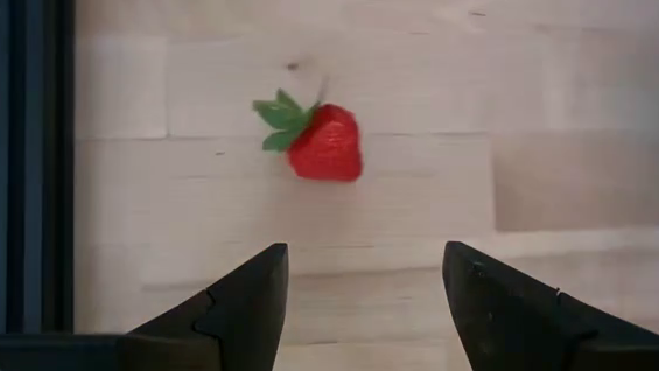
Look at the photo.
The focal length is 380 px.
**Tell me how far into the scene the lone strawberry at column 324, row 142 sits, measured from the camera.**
14.3 cm

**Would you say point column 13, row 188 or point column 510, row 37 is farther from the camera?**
point column 510, row 37

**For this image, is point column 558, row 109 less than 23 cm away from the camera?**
yes

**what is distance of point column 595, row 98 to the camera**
18.3 cm

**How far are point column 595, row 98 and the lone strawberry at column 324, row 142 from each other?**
13.8 cm

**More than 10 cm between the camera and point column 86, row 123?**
yes

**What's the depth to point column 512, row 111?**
17.8 cm

